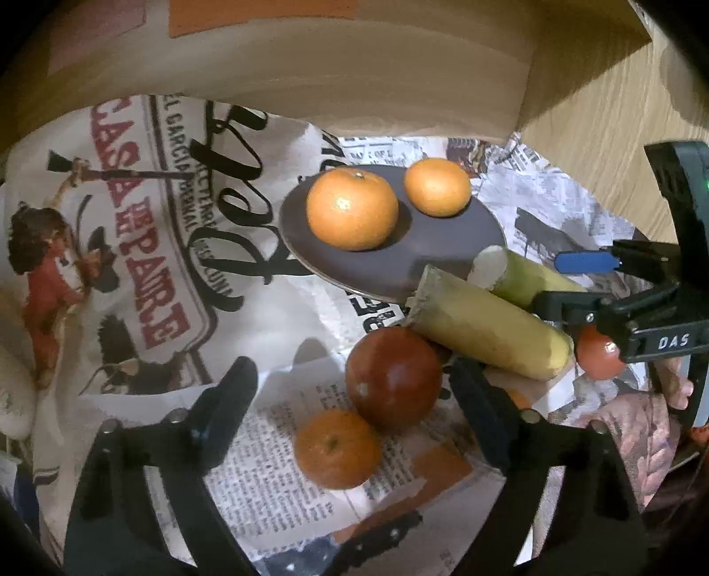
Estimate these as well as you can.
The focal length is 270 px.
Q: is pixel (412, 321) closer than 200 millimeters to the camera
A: yes
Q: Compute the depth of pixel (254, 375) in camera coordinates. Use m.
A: It's 0.103 meters away.
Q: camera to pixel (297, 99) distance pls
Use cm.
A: About 25.8 centimeters from the camera.
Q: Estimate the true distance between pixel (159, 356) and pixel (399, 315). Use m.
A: roughly 0.161 meters
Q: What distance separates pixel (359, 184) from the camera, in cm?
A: Its depth is about 17.3 centimeters.
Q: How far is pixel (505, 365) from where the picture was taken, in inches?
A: Maybe 5.0 inches.
